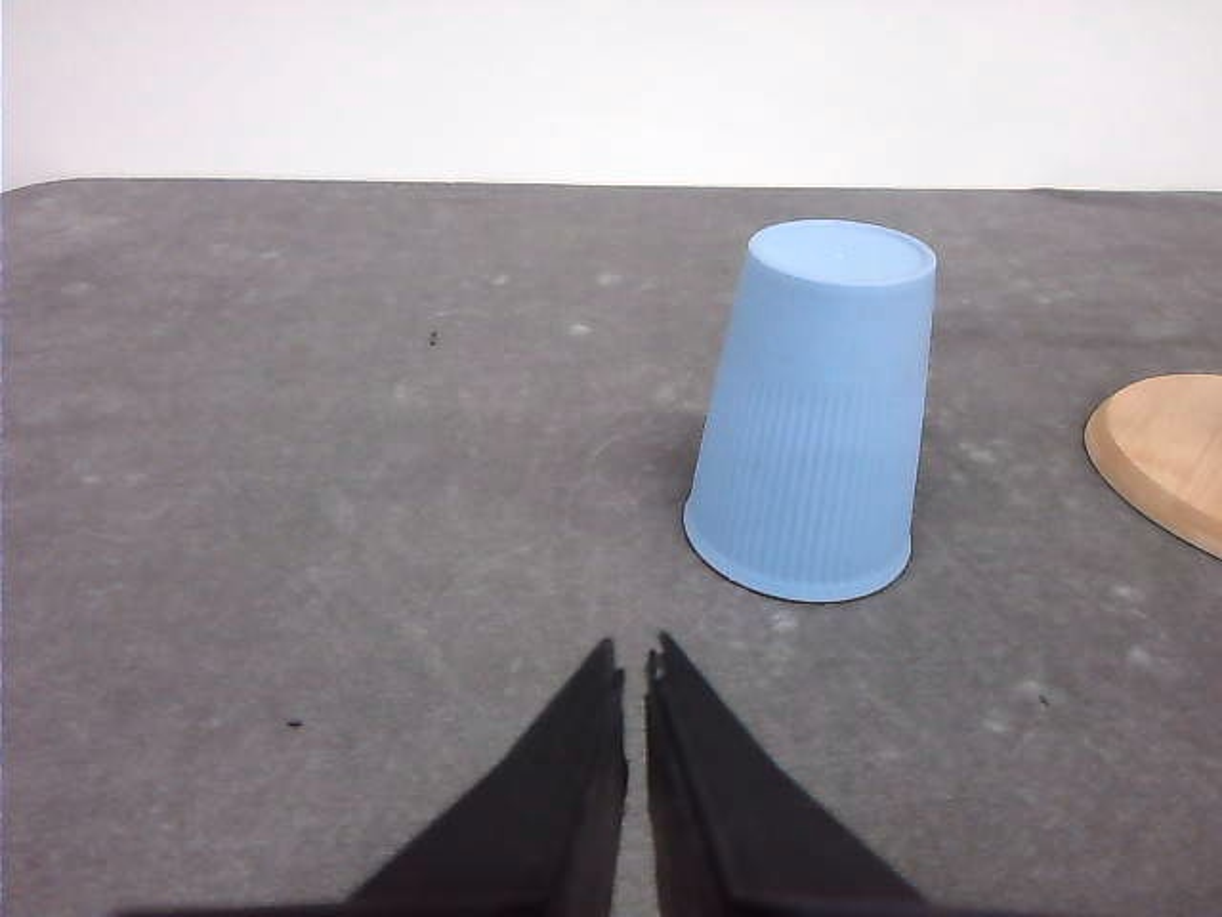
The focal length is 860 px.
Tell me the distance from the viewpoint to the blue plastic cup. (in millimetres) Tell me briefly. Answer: 279 millimeters, roughly.
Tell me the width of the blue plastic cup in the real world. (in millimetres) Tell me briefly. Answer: It's about 68 millimeters across.
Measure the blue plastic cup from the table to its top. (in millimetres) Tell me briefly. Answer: I'd say 111 millimeters.
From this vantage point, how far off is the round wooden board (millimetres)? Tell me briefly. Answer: I'd estimate 371 millimeters.
